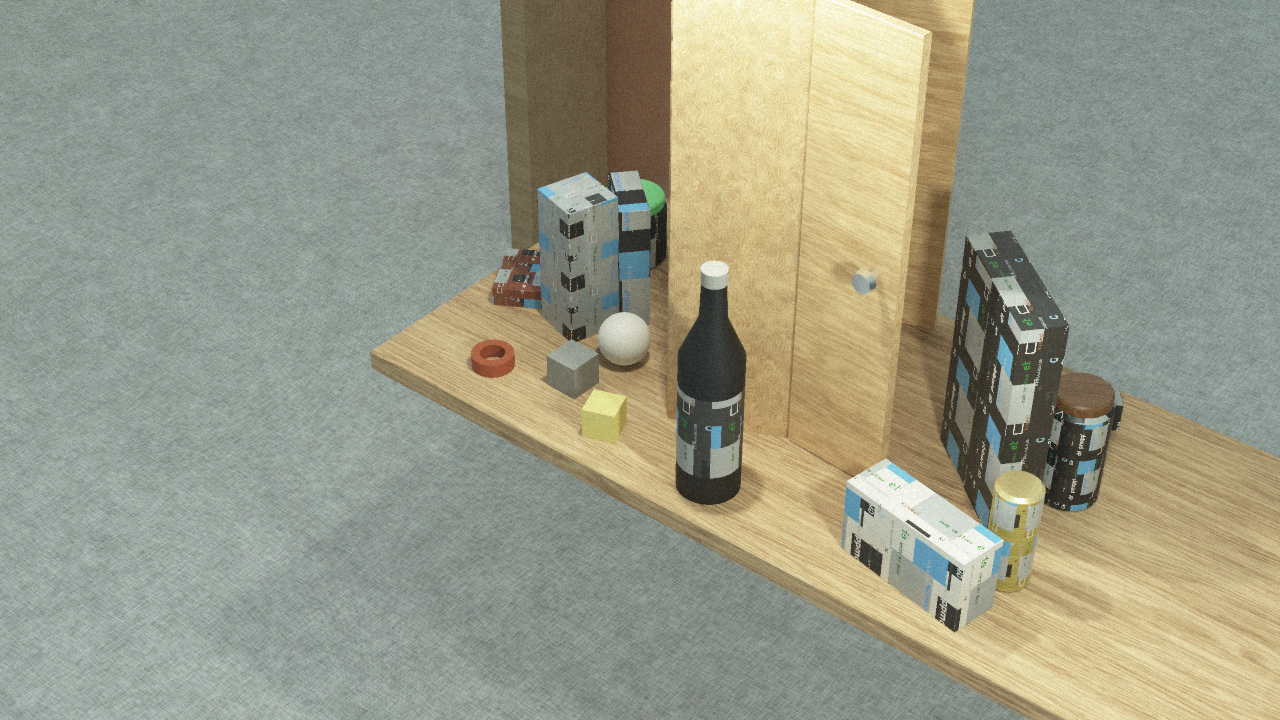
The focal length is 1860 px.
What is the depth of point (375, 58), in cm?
456.1
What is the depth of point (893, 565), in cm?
200.9
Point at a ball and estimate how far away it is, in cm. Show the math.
Position in the image: (624, 338)
Endpoints: (598, 338), (650, 338)
Apparent size = 650 - 598 = 52 px
Actual size ~ 6.4 cm
Depth = focal length * actual size / apparent size = 1860 * 6.4 / 52 = 228.9 cm
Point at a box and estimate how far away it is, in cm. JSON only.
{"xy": [1001, 368], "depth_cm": 198.2}
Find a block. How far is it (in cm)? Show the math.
Position in the image: (573, 369)
Endpoints: (547, 355), (598, 382)
Apparent size = sqrt((598 - 547)**2 + (382 - 355)**2) = 58 px
Actual size ~ 7.4 cm
Depth = focal length * actual size / apparent size = 1860 * 7.4 / 58 = 237.3 cm
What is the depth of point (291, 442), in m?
3.381
